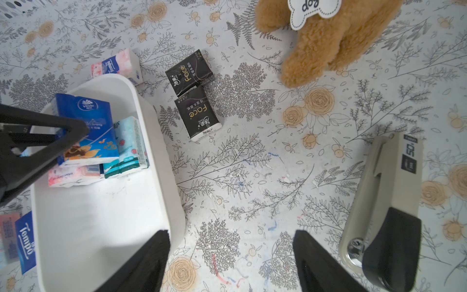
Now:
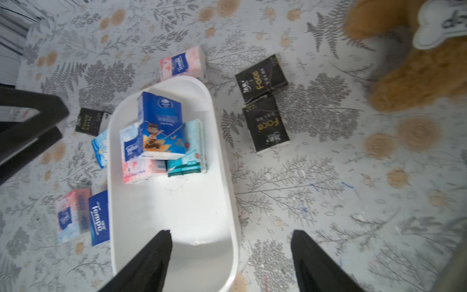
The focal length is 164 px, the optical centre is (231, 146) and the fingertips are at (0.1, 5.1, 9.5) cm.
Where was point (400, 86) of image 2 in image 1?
[295, 64]
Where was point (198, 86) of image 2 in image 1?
[124, 82]
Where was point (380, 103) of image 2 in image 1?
[286, 80]
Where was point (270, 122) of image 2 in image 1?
[200, 109]
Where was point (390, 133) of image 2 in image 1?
[300, 104]
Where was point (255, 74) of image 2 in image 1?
[182, 68]
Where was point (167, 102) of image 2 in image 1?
[91, 103]
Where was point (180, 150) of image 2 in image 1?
[112, 153]
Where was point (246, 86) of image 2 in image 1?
[175, 80]
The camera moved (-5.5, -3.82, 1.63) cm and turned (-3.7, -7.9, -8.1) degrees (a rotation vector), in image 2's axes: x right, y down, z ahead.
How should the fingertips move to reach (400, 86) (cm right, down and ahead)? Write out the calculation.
Match in image 1: (295, 64)
Lens distortion: small
With the camera's turn undone = (295, 64) rotated by (3.7, 7.9, 8.1) degrees = (339, 56)
Shift in x = 339 − 400 = -61 px
Pixels from centre = 339 − 231 = 108 px
Depth = (focal length × move right − pixels from centre × move ahead) ÷ shift = (164 × (-5.5) − 108 × 1.63) ÷ (-61) = (-902 − 176.04) ÷ (-61) = -1078.04 ÷ (-61) = 17.7 cm
Right of the camera ≈ 18.4 cm
Down from the camera ≈ -6.0 cm
Offset = (right, down, depth) − fingertips = (18.4, -6.0, 17.7) − (0.1, 5.1, 9.5) = (18.3, -11.1, 8.2) cm
Is that point where the fingertips would close? no
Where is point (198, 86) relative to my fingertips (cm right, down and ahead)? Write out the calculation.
Match in image 1: (124, 82)
Lens distortion: small
With the camera's turn undone = (124, 82) rotated by (3.7, 7.9, 8.1) degrees = (161, 62)
Shift in x = 161 − 198 = -37 px
Pixels from centre = 161 − 231 = -70 px
Depth = (focal length × move right − pixels from centre × move ahead) ÷ shift = (164 × (-5.5) − (-70) × 1.63) ÷ (-37) = (-902 − (-114.1)) ÷ (-37) = -787.9 ÷ (-37) = 21.3 cm
Right of the camera ≈ -4.2 cm
Down from the camera ≈ -7.2 cm
Offset = (right, down, depth) − fingertips = (-4.2, -7.2, 21.3) − (0.1, 5.1, 9.5) = (-4.3, -12.3, 11.8) cm
Is that point where the fingertips would close? no
